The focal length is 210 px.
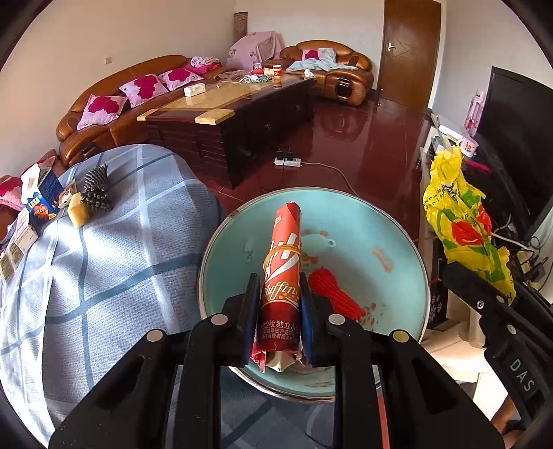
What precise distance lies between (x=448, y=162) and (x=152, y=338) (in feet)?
0.60

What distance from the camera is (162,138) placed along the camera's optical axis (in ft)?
3.76

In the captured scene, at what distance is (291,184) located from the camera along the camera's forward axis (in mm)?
1187

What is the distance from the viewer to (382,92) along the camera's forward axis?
2.66 metres

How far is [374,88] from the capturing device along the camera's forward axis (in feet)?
8.62

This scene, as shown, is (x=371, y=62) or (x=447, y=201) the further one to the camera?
(x=371, y=62)

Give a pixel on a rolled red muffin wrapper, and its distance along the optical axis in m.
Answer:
[282, 269], 0.103 m

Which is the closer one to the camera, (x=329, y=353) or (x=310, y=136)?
(x=329, y=353)

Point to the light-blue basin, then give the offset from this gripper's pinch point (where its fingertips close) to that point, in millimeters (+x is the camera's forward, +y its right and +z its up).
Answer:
[397,241], offset (78, 134, 18)

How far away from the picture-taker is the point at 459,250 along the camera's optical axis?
0.344 ft

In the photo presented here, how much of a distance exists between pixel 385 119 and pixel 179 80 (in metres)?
2.40

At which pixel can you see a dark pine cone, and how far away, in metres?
(97,188), 0.201 metres

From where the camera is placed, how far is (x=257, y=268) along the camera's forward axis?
0.30 metres

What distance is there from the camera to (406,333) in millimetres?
63

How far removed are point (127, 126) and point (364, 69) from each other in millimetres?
2867

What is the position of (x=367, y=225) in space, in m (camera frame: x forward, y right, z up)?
(0.241, 0.109, 0.002)

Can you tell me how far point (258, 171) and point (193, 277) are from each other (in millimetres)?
1166

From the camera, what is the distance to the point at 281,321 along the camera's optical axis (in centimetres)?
8.6

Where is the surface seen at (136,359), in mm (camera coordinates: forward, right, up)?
(50, -47, -45)

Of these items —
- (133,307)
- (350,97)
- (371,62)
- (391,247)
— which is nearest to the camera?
(133,307)

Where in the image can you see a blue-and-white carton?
(41, 195)

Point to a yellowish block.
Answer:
(77, 210)

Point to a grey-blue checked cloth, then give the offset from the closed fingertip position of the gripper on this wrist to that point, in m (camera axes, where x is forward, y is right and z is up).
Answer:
[114, 248], offset (0.046, -0.171, 0.012)
